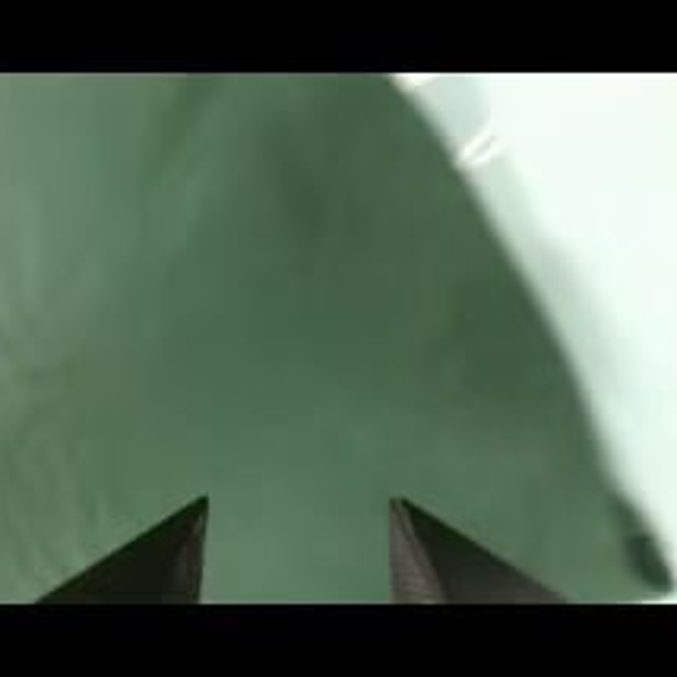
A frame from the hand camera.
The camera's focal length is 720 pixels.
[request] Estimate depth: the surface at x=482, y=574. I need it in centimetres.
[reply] 14.3 centimetres
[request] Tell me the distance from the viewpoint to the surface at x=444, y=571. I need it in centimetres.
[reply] 14.8 centimetres
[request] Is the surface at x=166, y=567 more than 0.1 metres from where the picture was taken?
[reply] yep
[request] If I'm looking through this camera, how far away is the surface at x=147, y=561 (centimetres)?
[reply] 14.4 centimetres
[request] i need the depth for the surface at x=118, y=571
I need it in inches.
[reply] 5.4 inches
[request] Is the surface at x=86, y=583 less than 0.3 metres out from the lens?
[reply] yep
